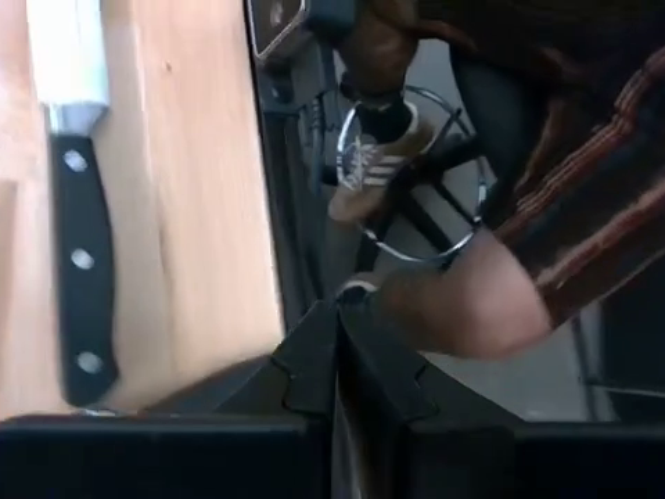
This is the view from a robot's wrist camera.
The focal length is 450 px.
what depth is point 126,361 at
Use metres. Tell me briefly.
The depth of point 126,361 is 0.168 metres.
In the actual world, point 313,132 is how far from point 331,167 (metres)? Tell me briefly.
As the crow flies, point 313,132 to point 331,167 is 0.018 metres.
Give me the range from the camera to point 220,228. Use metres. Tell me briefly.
Point 220,228 is at a depth of 0.194 metres.
